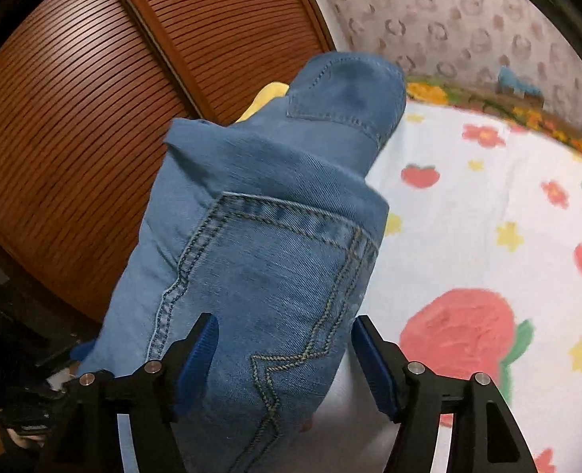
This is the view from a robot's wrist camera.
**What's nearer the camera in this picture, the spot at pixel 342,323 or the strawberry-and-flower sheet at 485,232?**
The spot at pixel 342,323

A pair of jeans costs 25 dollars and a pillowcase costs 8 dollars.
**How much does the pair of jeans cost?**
25 dollars

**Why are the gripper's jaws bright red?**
They aren't red; they're black.

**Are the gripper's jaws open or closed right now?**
Open

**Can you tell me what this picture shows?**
A gripper's two black jaws reach toward blue denim clothing lying on a white sheet with a colourful fruit-like print, beside a brown ridged surface.

